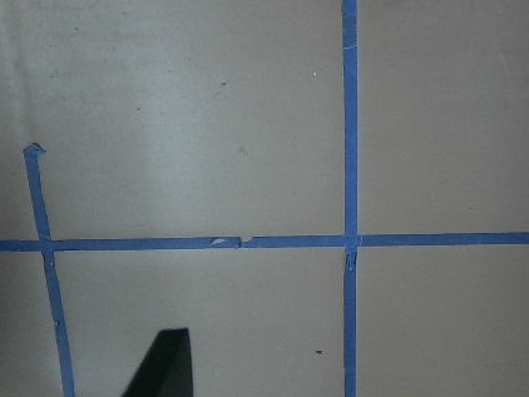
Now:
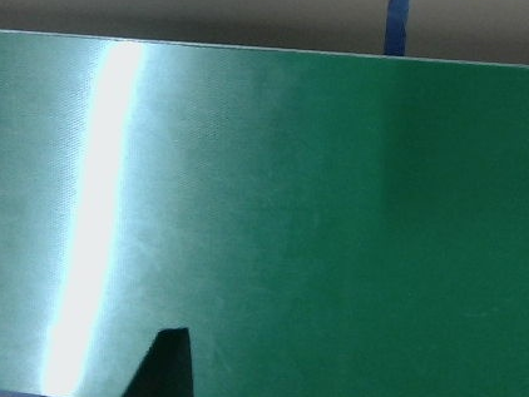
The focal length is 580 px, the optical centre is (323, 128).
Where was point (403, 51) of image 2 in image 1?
out of view
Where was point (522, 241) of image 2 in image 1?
out of view
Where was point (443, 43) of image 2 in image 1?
out of view
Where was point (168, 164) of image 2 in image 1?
out of view
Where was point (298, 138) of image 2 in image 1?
out of view
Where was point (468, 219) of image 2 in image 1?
out of view
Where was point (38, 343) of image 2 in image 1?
out of view
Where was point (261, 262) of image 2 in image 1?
out of view
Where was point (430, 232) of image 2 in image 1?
out of view
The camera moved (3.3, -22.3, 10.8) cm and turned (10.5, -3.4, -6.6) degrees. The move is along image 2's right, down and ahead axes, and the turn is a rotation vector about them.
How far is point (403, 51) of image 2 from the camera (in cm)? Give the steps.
In image 1: out of view, so can't triangulate
Depth by eye ≈ 28.5 cm
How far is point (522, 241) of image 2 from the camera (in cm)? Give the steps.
In image 1: out of view, so can't triangulate
Depth by eye ≈ 22.1 cm
